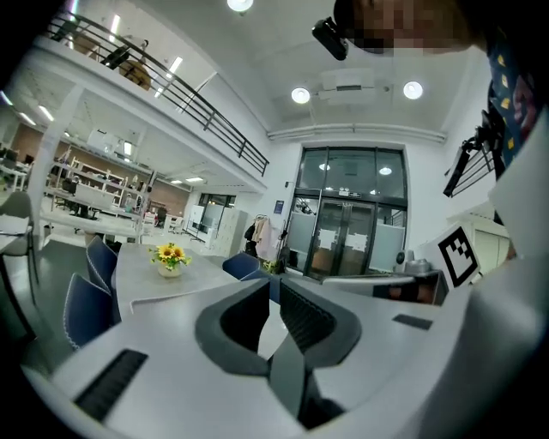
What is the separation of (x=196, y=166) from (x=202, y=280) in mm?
4154

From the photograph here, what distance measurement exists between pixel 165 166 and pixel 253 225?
4018 millimetres

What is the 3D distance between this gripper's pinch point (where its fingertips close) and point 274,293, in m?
0.761

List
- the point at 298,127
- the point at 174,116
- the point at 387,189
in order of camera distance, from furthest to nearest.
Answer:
the point at 298,127, the point at 387,189, the point at 174,116

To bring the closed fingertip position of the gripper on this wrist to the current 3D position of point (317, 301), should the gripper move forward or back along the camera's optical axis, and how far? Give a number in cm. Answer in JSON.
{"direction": "back", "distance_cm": 4.0}

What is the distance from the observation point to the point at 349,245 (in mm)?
3311

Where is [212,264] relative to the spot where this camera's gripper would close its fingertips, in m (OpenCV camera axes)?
(-0.513, 0.334, 0.852)

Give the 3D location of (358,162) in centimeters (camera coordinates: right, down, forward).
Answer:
(276.0, -180.4, 365.0)

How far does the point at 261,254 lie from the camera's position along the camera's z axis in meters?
3.877

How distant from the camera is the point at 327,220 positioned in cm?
374.3

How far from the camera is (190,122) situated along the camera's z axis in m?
2.022

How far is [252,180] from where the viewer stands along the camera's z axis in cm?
416.7

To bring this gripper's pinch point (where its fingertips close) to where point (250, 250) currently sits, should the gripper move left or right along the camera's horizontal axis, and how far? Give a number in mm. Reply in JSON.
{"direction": "left", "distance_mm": 736}

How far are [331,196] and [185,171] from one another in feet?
17.237

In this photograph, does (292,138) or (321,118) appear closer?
(321,118)

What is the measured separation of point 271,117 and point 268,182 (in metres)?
2.518

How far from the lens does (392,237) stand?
2.810m

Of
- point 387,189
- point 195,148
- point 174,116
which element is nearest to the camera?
point 174,116

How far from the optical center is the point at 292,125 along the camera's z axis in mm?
4267

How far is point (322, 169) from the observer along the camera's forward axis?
4136 millimetres

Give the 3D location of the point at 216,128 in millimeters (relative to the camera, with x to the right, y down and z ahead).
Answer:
(-1434, -2217, 2695)

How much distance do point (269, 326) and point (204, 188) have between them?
6.797 metres

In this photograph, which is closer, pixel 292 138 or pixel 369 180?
pixel 369 180

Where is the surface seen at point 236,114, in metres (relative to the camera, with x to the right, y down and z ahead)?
(-1.152, -3.124, 3.244)

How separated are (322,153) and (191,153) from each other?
13.570 feet

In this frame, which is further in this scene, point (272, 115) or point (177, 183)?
point (177, 183)

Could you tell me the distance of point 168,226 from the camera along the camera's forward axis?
16.328 feet
